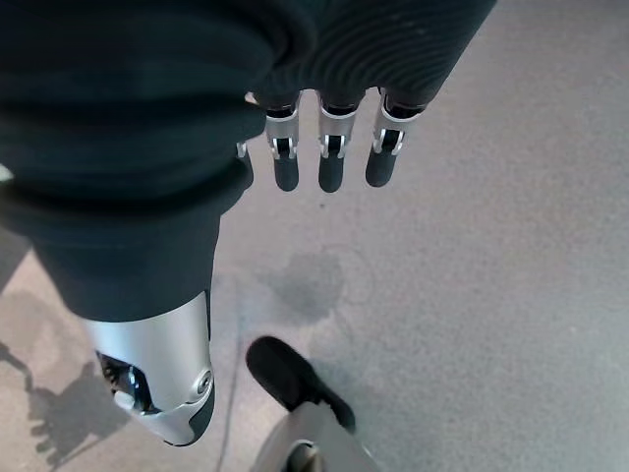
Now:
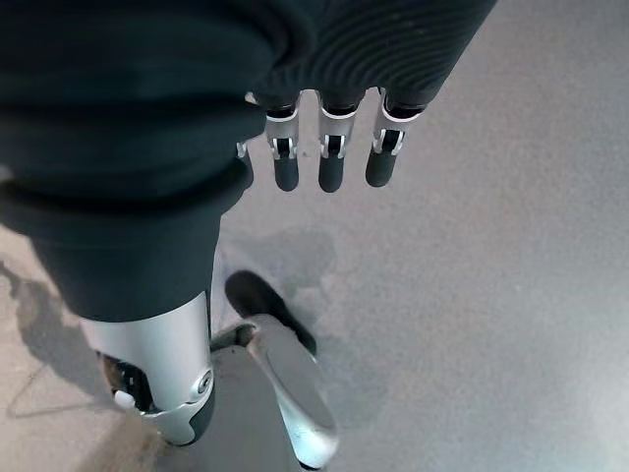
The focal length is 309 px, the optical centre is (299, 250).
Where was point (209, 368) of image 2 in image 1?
on the gripper
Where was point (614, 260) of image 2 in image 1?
out of view
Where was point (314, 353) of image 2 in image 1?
[354, 430]
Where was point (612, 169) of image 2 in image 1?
out of view
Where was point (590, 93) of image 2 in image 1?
[611, 116]
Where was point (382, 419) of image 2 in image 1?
out of view
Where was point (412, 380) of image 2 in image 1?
[469, 449]
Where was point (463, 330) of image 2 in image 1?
[519, 385]
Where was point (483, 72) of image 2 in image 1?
[496, 104]
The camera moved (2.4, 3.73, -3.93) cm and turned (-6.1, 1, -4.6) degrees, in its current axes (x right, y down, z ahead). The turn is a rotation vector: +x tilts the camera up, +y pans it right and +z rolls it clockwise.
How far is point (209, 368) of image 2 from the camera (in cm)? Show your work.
Same point in image 1: it moves with the camera, so can't triangulate
Depth ≈ 11.4 cm
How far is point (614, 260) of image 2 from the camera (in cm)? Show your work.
Same point in image 1: out of view, so can't triangulate
Depth ≈ 51.0 cm
